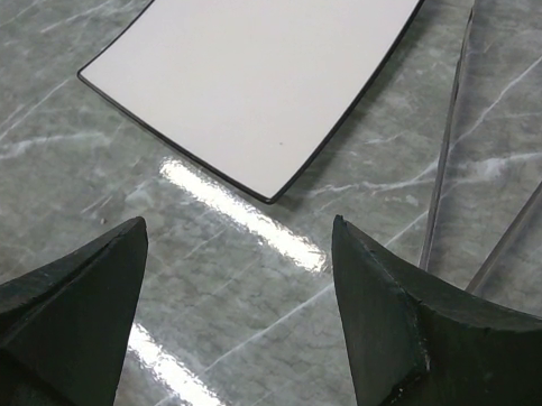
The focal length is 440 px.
how much to nudge the hand left or right for the white plate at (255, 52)
[cm] Right by 0.6 cm
how far is the white plate in front of gripper along the direction its pointing
[cm] 21.9 cm
